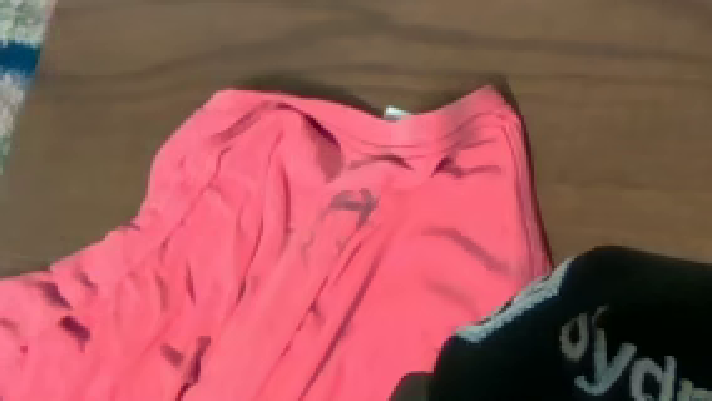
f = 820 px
viewer distance to point (53, 359): 578 millimeters.
measured depth of point (392, 1): 508 millimeters.
estimated depth of point (134, 224): 568 millimeters.
distant one of point (216, 63), point (492, 66): Point (216, 63).
point (592, 389) range from camera: 91 millimeters.
